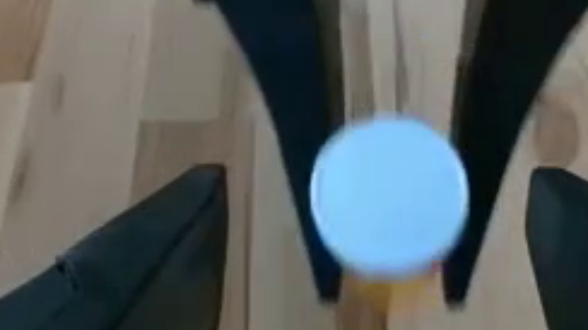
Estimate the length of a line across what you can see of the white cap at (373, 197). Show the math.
Actual span ≈ 2.6 cm
Edge pixels: (312, 197), (466, 197)
Span in pixels = 466 - 312 = 154 px
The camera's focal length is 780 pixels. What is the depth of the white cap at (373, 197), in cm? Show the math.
Depth = focal length * actual span / span in pixels = 780 * 2.6 / 154 = 13.2 cm
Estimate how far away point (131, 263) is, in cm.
7.4
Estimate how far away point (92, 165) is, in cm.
28.2
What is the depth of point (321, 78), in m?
0.157
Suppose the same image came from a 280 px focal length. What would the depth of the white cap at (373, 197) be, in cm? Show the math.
Depth = focal length * actual span / span in pixels = 280 * 2.6 / 154 = 4.7 cm
